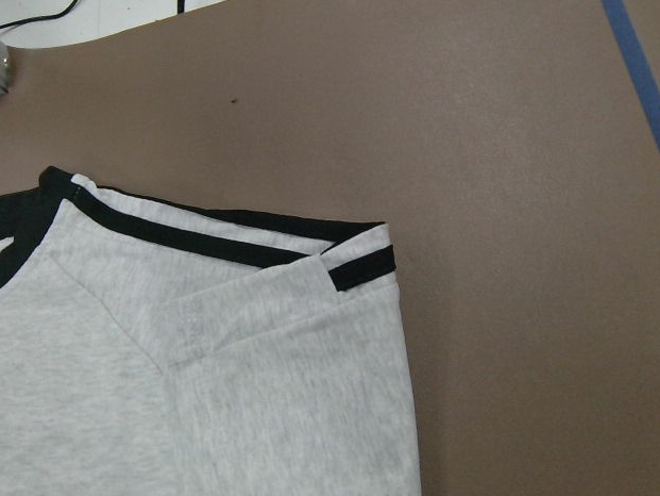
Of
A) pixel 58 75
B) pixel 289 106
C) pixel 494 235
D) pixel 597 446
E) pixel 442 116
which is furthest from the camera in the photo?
pixel 58 75

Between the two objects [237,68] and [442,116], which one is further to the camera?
[237,68]

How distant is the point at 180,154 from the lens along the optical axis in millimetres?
294

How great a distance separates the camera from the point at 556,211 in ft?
0.771

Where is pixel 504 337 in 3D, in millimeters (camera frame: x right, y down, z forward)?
(79, 41, 223)

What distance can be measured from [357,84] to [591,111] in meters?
0.123

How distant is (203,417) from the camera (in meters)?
0.237

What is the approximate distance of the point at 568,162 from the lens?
0.241 metres

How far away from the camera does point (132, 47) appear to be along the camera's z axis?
1.074 ft

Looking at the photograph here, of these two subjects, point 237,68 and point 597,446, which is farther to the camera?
point 237,68

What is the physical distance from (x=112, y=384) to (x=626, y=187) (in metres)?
0.273

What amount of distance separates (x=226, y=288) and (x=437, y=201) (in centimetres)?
11.7

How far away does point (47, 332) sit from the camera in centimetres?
27.4

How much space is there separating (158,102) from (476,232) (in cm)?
20.9

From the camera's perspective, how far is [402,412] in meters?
0.218

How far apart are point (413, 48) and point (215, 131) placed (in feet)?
0.411

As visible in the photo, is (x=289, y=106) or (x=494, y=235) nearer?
(x=494, y=235)

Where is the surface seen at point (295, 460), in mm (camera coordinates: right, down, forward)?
(-15, 96, 224)

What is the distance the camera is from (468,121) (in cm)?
25.9

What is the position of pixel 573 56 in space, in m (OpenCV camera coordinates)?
(0.128, -0.100, 0.257)

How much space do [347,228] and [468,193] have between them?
0.064 meters

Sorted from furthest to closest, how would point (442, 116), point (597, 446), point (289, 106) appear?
point (289, 106), point (442, 116), point (597, 446)

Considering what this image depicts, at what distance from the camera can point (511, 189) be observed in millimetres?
243
